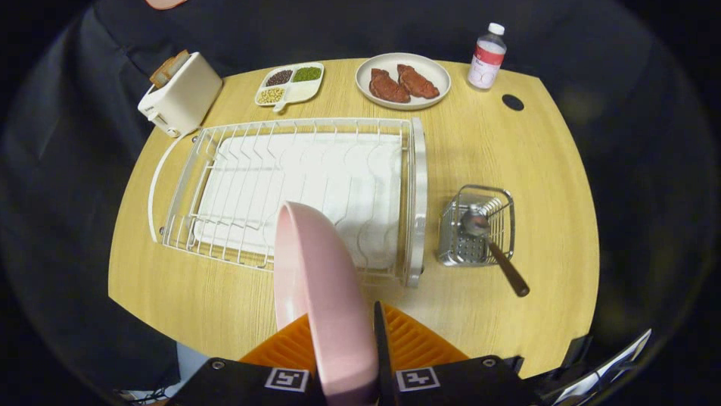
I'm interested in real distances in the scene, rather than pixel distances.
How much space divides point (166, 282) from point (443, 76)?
744 millimetres

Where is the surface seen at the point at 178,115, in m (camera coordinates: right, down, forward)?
(-0.391, -0.220, 0.399)

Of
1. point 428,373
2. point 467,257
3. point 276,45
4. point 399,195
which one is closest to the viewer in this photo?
point 428,373

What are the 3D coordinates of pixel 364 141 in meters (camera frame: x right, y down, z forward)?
(0.007, -0.120, 0.408)

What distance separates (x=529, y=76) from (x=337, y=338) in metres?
0.727

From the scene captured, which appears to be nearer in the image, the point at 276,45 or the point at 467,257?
the point at 467,257

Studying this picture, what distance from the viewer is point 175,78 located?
0.344m

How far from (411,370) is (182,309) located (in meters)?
0.472

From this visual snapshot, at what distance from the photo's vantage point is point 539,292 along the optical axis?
11.60 inches

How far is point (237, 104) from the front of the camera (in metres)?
0.495

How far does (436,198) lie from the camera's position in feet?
1.214

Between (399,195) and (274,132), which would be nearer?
(399,195)

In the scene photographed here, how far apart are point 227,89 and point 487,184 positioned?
2.171 ft

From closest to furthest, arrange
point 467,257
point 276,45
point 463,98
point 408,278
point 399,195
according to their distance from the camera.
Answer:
point 408,278 < point 467,257 < point 399,195 < point 463,98 < point 276,45

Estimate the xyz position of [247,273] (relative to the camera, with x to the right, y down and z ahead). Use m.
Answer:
(-0.179, 0.128, 0.351)

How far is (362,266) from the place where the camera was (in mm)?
341

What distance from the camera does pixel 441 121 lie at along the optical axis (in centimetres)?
41.9

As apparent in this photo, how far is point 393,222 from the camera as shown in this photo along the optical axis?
1.177ft

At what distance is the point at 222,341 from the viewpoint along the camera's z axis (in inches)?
12.27

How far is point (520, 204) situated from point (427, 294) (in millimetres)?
224

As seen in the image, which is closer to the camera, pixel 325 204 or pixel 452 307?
pixel 452 307

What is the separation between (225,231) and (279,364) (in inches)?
14.21

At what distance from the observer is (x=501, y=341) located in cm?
27.6
